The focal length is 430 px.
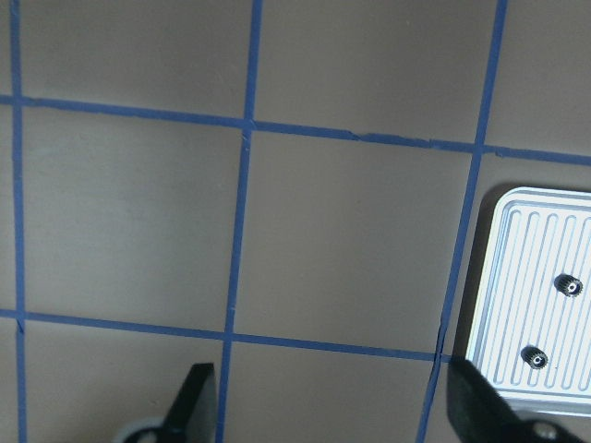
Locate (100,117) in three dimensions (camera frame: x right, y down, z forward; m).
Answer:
(-0.203, -0.107, 0.441)

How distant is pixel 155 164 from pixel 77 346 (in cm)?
23.5

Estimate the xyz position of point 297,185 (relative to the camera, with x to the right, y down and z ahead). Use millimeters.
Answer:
(0, -38, 454)

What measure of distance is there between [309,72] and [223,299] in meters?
0.260

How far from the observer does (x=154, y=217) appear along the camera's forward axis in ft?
1.518

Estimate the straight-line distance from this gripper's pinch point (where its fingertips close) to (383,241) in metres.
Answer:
0.318

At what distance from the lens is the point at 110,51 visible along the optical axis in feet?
1.402

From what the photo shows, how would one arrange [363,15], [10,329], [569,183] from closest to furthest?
1. [363,15]
2. [569,183]
3. [10,329]

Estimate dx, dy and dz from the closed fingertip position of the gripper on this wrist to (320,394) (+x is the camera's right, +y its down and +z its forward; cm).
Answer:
(1.6, 14.6, 34.4)

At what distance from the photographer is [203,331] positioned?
0.490m

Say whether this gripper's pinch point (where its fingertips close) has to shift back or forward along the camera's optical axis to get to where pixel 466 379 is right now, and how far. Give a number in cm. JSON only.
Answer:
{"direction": "back", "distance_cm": 2.8}

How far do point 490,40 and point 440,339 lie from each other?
321 millimetres

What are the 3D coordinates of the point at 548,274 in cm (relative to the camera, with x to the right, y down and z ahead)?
(27.5, 5.8, 46.8)

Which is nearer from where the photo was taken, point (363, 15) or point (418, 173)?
point (363, 15)

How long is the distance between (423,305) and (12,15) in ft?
1.708

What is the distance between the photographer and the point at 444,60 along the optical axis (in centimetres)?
42.6

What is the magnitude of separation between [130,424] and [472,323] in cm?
41.8

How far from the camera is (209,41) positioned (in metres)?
0.425

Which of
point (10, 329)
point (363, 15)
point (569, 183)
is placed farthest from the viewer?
point (10, 329)

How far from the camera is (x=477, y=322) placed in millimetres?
479

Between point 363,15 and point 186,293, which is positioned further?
point 186,293

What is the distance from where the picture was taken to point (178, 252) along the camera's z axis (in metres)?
0.470

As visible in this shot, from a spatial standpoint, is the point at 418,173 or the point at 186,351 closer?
the point at 418,173

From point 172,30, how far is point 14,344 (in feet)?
1.304

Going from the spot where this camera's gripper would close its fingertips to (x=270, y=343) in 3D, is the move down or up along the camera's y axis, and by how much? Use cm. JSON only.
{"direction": "down", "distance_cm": 8.2}

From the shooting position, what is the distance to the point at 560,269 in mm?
467

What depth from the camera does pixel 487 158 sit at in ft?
1.460
